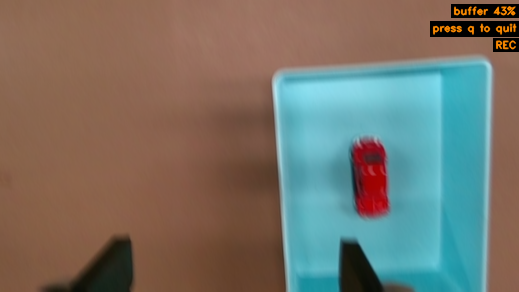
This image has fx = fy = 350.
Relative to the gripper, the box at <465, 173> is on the right.
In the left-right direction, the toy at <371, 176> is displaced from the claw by 15.8cm to the right.
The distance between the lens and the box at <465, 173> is 44.0cm.
